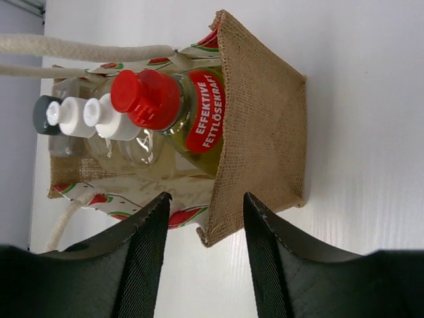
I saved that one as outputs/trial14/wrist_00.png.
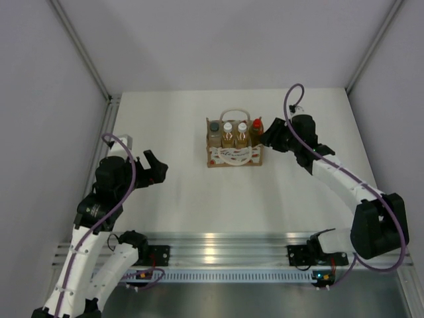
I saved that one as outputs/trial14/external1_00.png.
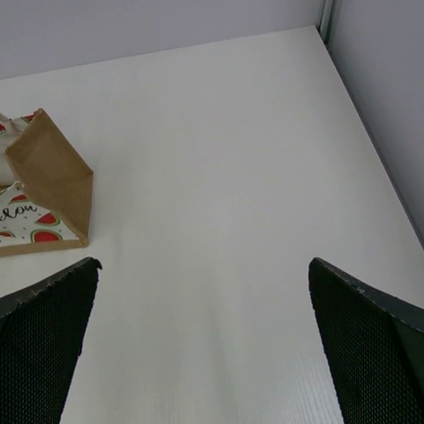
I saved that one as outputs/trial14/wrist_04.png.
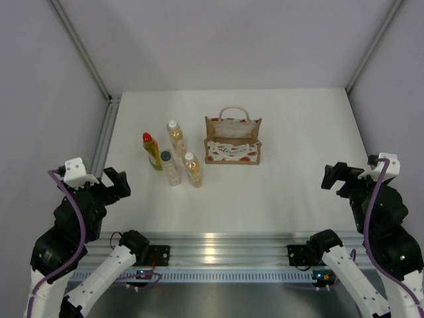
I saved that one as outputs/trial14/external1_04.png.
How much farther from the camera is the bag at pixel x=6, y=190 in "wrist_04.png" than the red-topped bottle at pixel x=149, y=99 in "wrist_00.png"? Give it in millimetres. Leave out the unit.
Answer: 253
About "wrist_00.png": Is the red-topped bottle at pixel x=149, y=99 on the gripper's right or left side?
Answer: left
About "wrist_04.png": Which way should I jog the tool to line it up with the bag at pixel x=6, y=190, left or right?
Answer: left
